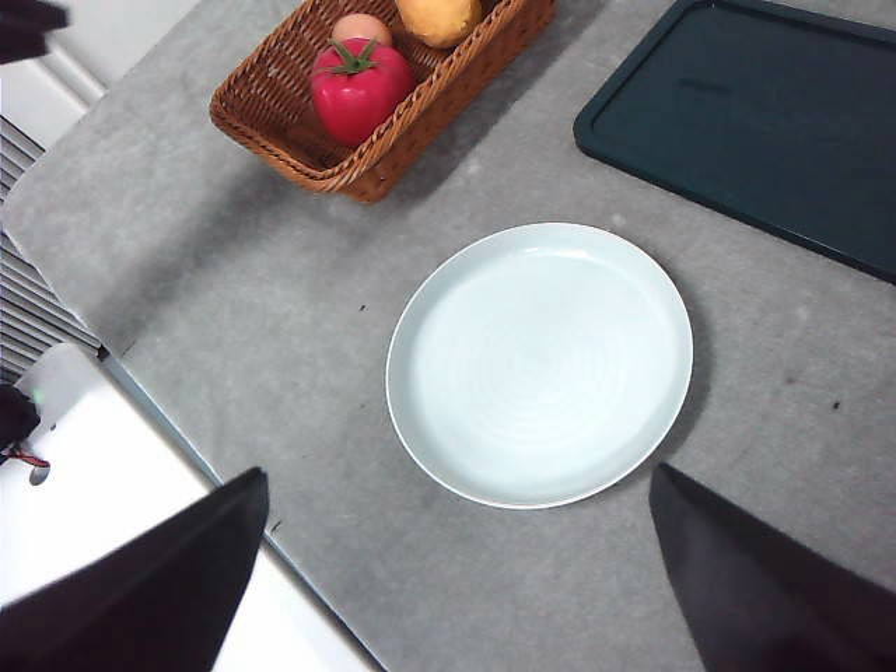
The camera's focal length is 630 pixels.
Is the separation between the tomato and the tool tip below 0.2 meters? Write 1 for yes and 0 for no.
0
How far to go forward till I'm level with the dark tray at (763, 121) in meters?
0.328 meters
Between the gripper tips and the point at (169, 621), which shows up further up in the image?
The gripper tips
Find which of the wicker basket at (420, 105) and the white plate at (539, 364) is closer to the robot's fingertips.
The white plate
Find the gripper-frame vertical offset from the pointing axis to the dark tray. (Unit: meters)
Up 0.052 meters
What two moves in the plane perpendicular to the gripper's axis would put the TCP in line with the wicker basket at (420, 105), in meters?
Left 0.027 meters, then up 0.061 meters
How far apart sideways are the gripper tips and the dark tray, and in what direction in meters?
Right 0.197 meters
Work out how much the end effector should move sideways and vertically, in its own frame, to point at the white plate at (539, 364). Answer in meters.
Right 0.049 meters, then down 0.086 meters
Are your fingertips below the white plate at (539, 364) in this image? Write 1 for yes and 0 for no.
1
